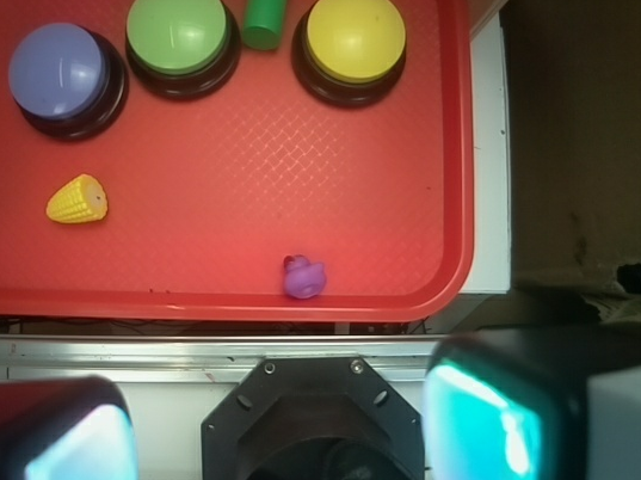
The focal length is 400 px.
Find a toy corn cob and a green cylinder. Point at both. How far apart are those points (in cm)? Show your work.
Toy corn cob: pixel (76, 198), depth ≈ 26.2 cm
Green cylinder: pixel (269, 10), depth ≈ 27.1 cm
Gap across the image ≈ 18.7 cm
Depth gap = 27.1 - 26.2 = 0.9 cm
Distance = √(gap across the image² + depth gap²) = √(18.7² + 0.9²) = 18.7 cm
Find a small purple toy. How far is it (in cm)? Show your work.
Location: (303, 277)
Edge pixels: (283, 277), (326, 277)
Size in pixels = 326 - 283 = 43 px
Actual size ≈ 3.0 cm
Distance from the camera = focal length × actual size / size in pixels = 400 × 3.0 / 43 = 27.9 cm
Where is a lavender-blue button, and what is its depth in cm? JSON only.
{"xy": [62, 73], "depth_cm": 25.7}
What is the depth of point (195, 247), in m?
0.29
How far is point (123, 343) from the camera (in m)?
0.28
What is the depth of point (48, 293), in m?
0.28
